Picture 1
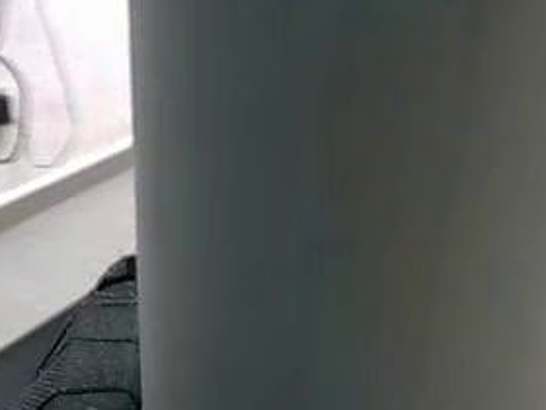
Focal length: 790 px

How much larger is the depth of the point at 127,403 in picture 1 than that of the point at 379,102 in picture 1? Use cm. about 2.4 centimeters
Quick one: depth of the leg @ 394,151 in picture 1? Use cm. about 4.4 centimeters
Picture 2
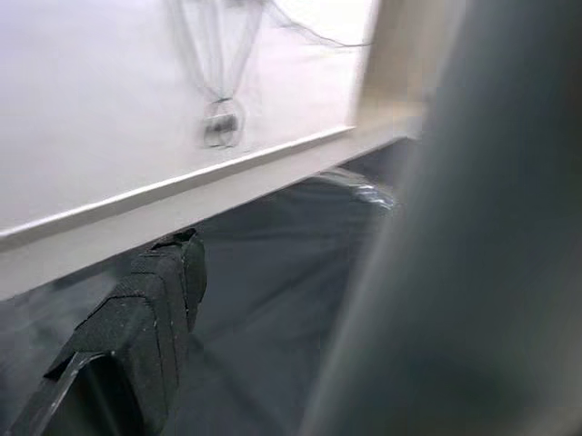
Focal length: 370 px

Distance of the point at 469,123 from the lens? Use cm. about 8.3 centimeters
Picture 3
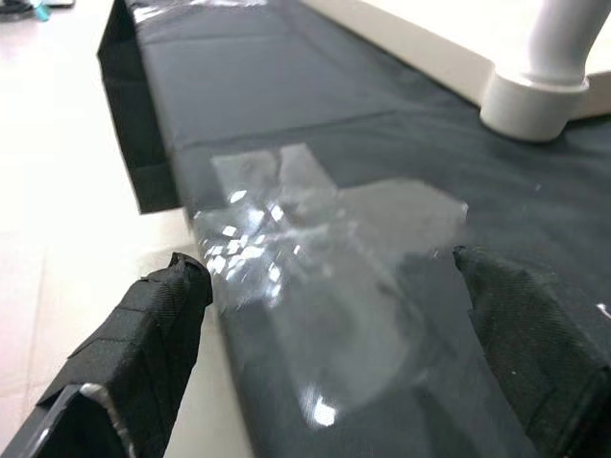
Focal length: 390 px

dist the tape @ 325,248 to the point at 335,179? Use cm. about 5.5 centimeters
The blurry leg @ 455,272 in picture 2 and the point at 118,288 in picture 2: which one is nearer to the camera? the blurry leg @ 455,272 in picture 2
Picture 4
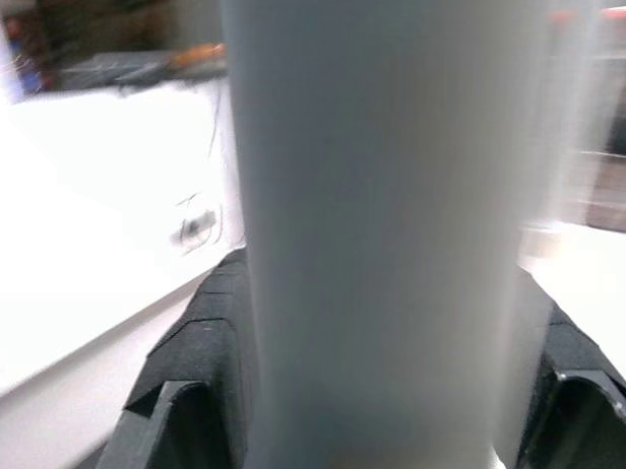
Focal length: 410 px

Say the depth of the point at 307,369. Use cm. about 5.9 centimeters
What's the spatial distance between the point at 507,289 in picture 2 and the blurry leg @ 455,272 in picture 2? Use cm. about 0.6 centimeters
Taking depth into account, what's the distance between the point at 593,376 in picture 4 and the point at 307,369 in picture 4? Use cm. about 4.2 centimeters
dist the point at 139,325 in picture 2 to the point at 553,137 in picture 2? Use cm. about 7.0 centimeters
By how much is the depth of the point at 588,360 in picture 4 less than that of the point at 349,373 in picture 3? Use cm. 7.2 centimeters
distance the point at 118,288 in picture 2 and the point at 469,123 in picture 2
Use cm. about 8.4 centimeters
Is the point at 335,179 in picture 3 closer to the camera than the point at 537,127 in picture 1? nope
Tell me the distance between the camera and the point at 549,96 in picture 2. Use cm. about 7.2 centimeters
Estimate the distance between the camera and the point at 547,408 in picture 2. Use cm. about 4.6 centimeters
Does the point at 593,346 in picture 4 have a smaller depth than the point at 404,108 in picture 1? nope
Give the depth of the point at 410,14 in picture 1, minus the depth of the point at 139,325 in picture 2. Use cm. -2.5 centimeters
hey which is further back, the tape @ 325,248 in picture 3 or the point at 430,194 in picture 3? the point at 430,194 in picture 3
